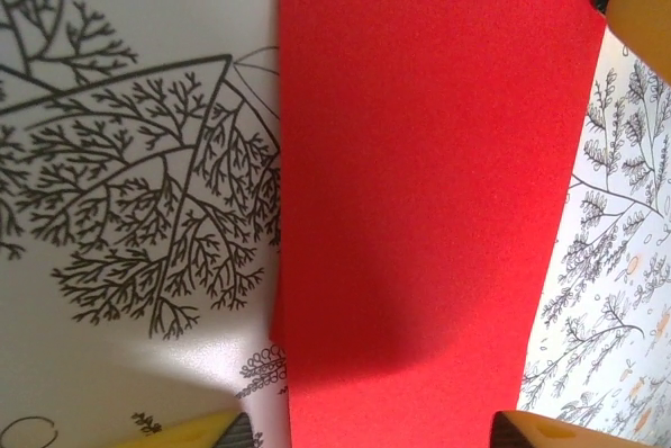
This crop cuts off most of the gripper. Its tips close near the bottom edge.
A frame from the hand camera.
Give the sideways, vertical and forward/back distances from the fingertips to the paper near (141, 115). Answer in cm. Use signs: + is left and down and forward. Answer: (+3.4, -6.5, -0.3)
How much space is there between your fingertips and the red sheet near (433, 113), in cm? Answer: 6.9
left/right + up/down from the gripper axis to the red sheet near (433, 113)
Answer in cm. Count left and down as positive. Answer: (-1.3, -6.1)
